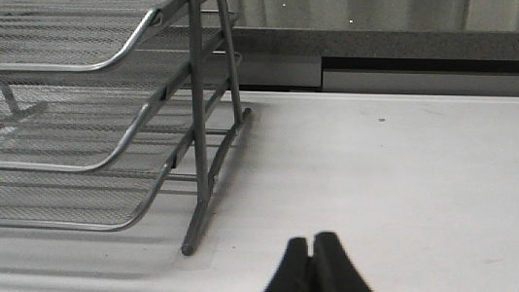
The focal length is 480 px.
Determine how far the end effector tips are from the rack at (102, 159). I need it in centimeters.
About 25.7cm

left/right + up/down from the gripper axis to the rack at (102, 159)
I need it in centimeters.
Left by 14.5cm, then down by 5.6cm

